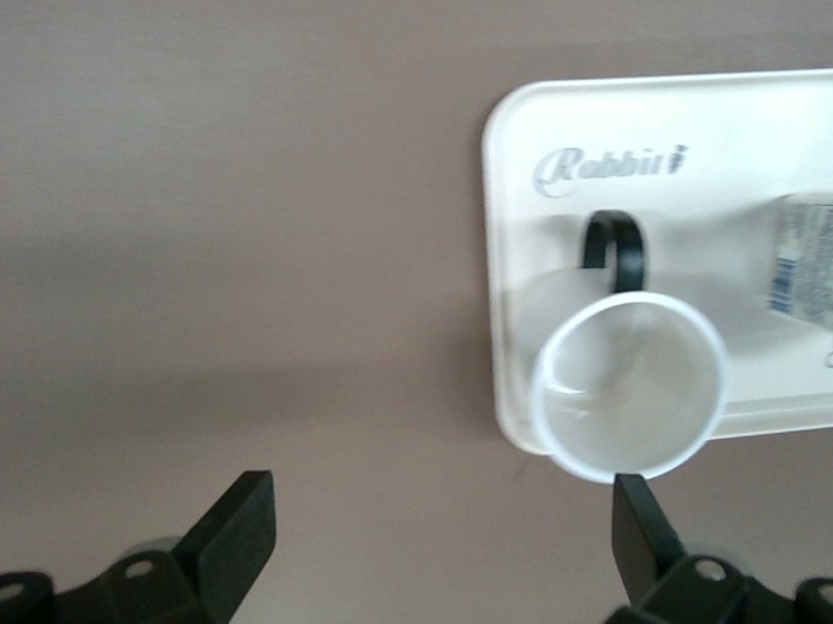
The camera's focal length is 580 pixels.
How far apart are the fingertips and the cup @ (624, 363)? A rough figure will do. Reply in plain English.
Around 0.22 meters, I'd say.
